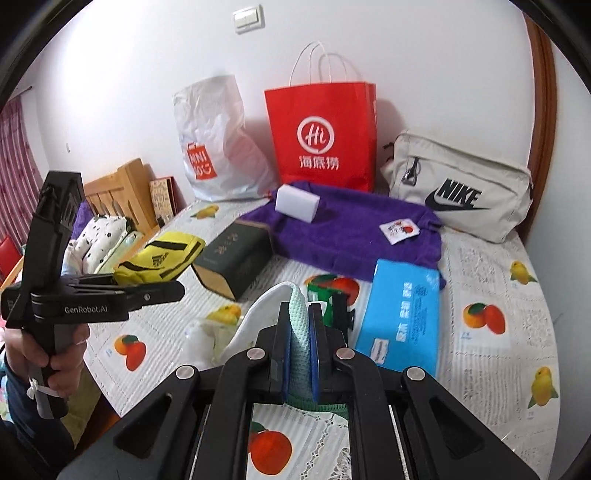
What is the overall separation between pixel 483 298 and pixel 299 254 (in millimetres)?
315

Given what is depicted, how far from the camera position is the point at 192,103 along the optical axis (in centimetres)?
38.6

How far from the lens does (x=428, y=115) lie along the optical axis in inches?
16.67

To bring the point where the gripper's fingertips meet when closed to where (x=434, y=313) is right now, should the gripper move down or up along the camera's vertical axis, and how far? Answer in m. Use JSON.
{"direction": "down", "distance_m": 0.031}

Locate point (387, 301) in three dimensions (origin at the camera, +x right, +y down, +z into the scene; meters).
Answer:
(0.096, 0.055, 0.234)

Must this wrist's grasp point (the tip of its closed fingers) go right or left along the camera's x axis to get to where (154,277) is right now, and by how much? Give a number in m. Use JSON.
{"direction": "left", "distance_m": 0.134}

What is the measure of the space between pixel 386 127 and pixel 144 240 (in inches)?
41.62

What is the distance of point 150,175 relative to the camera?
85.8cm

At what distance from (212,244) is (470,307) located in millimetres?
412

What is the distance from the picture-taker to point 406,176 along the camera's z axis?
16.70 inches

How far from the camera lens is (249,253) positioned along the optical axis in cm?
33.3

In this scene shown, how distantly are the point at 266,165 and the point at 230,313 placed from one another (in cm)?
38.9

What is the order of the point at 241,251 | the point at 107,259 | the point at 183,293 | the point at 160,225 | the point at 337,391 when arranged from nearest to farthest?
the point at 337,391, the point at 183,293, the point at 241,251, the point at 160,225, the point at 107,259

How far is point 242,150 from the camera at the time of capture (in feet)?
1.612

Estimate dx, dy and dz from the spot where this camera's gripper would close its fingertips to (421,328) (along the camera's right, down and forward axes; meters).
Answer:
(0.122, 0.043, 0.070)

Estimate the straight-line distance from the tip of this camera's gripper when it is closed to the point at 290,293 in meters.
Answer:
0.017

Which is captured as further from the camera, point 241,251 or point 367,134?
point 367,134

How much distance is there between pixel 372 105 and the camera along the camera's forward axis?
0.398 metres

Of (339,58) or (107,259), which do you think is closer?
(339,58)

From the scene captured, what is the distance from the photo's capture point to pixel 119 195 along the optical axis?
91.3 cm

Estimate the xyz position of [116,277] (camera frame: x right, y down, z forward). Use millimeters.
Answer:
(-185, 27, 174)

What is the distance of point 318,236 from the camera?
42.1cm

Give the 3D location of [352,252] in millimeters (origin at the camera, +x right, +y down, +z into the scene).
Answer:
(89, 1, 381)

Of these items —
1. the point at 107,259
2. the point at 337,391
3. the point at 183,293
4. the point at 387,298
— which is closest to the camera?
the point at 337,391

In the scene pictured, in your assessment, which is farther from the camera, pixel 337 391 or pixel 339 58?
pixel 339 58

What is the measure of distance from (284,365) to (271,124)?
20.70 inches

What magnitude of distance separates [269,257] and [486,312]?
1.211 ft
